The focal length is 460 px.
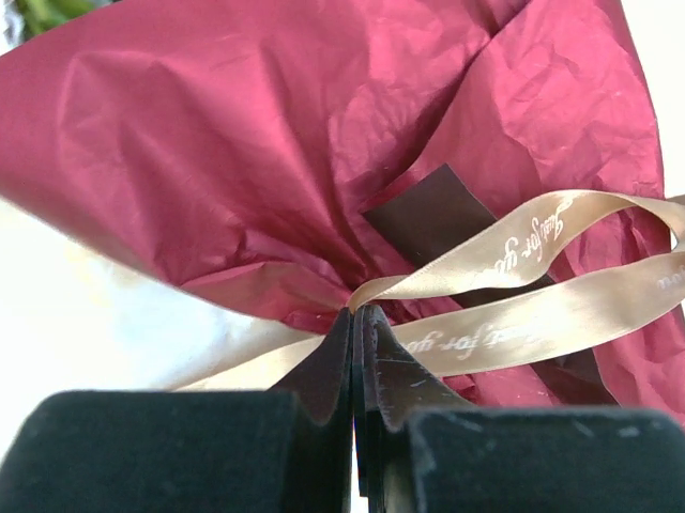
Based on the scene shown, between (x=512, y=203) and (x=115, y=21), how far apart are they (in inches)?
6.76

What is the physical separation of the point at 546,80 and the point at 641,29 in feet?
0.67

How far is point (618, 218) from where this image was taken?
221 millimetres

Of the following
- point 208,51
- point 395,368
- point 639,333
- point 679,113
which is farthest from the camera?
point 679,113

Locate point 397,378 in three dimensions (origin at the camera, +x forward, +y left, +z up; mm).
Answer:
(87, -11, -23)

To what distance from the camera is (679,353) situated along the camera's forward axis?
241mm

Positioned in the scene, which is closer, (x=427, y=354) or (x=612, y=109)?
(x=427, y=354)

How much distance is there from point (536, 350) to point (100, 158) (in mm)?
175

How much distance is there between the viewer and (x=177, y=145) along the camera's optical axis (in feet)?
0.53

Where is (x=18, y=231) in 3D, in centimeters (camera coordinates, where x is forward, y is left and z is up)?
(19.2, 13.1, 1.0)

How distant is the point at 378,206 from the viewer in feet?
0.61

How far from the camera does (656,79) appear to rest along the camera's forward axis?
33.8 centimetres

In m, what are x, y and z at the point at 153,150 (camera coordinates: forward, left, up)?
(0.158, 0.063, 0.036)

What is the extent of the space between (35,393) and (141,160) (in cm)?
11.0

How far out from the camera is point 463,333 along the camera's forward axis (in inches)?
7.17

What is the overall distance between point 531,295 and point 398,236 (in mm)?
60

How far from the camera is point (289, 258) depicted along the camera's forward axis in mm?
196

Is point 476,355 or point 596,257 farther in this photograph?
point 596,257

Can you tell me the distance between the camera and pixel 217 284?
6.82 inches

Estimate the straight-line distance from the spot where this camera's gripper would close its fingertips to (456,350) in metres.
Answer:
0.05

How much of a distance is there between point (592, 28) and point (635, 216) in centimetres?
9.0

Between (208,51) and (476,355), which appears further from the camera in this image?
(476,355)

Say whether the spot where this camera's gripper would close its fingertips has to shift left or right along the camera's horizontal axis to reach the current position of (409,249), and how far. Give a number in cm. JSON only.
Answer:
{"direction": "right", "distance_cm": 2.2}

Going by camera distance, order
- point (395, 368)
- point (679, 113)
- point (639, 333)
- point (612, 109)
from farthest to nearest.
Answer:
point (679, 113)
point (639, 333)
point (612, 109)
point (395, 368)

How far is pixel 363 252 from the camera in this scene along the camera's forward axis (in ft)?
0.65

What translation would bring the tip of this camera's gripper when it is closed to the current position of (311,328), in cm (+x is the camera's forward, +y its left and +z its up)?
(6.1, 2.0, -1.3)

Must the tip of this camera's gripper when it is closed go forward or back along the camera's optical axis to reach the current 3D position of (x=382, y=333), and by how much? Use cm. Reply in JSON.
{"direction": "back", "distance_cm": 3.2}
